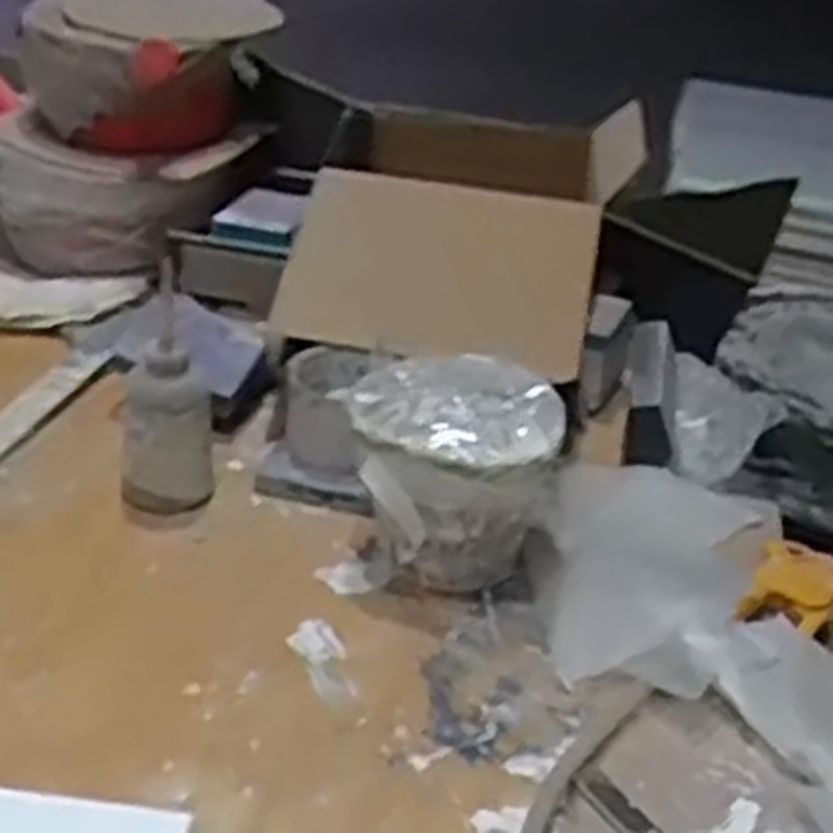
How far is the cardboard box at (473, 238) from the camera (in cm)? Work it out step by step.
Edges: (272, 341), (640, 104)
Physical size ≈ 37.6 cm
Size in pixels = √((640 - 272)² + (341 - 104)²) = 438 px
Focal length ≈ 1360 px
Depth = focal length × physical size / size in pixels = 1360 × 37.6 / 438 = 116.7 cm
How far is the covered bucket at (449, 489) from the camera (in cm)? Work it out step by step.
Edges: (449, 355), (449, 594)
Physical size ≈ 15.3 cm
Size in pixels = 594 - 355 = 239 px
Depth = focal length × physical size / size in pixels = 1360 × 15.3 / 239 = 87.1 cm
